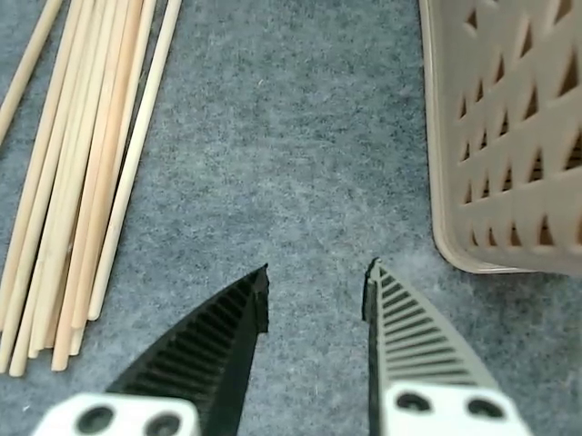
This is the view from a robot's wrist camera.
What's the distance between the grey mat at (274, 136) and the point at (353, 158)? Tell me briefly. -> It comes to 0.04 metres.
From the camera, how far is the grey mat at (274, 136)? Tell me briefly. -> The camera is 0.18 metres from the grey mat at (274, 136).
Does the point at (79, 390) appear closer to the camera than the point at (472, 65) in this picture? -> no
From the camera, how far is the point at (455, 151)? Tell me briefly. -> Somewhere near 0.16 metres.
